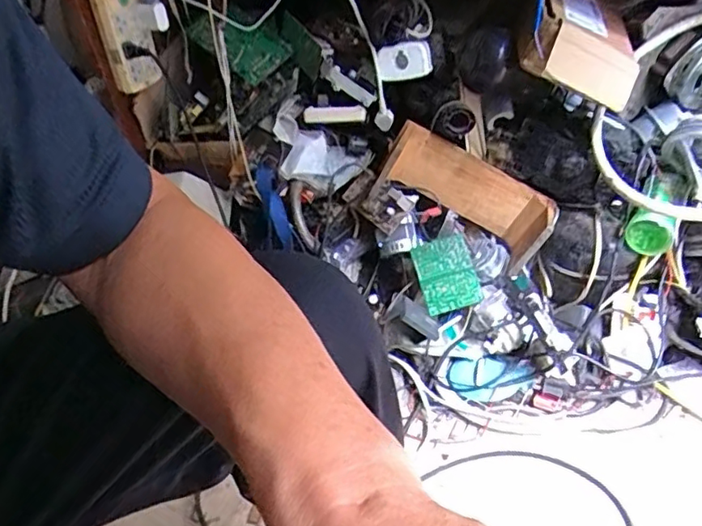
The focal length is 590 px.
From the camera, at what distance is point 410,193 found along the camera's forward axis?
3.509ft

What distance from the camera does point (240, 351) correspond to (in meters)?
0.259

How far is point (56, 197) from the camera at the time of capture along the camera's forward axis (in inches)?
11.69

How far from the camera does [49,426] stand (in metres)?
0.401

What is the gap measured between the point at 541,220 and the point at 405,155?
267 millimetres

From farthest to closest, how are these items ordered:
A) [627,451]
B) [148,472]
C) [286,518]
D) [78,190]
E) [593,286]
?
[593,286] > [627,451] > [148,472] > [78,190] > [286,518]

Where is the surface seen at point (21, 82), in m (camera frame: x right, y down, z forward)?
(-0.151, -0.082, 0.269)

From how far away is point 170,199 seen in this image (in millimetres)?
341

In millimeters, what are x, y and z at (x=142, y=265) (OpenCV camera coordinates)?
(-112, 1, 316)

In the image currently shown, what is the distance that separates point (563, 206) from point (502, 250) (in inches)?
5.10

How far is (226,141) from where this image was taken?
1039 millimetres

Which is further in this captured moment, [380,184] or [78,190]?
[380,184]

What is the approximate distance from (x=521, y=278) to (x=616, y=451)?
1.037ft

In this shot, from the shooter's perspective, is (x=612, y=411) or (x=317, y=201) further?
(x=317, y=201)

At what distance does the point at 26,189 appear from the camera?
283mm

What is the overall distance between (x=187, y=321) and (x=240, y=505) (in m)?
0.660

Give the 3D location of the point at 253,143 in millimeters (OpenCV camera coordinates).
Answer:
(-167, -205, 1009)

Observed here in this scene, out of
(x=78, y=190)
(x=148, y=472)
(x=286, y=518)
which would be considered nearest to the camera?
(x=286, y=518)

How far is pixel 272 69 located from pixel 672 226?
28.05 inches

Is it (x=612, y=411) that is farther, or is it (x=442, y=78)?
(x=442, y=78)

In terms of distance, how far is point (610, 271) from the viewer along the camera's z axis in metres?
0.947

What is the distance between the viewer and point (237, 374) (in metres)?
0.252
